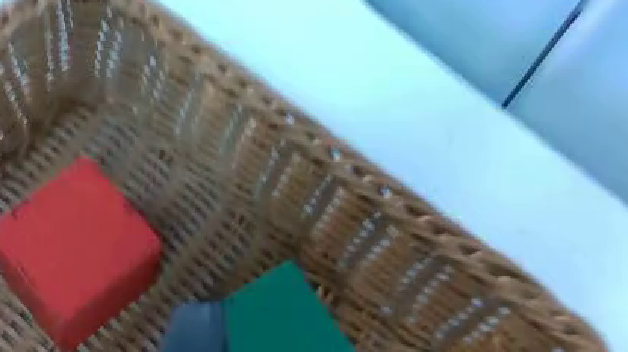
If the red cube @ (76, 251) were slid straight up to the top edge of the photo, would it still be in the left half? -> yes
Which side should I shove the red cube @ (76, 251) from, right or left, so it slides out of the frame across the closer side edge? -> right
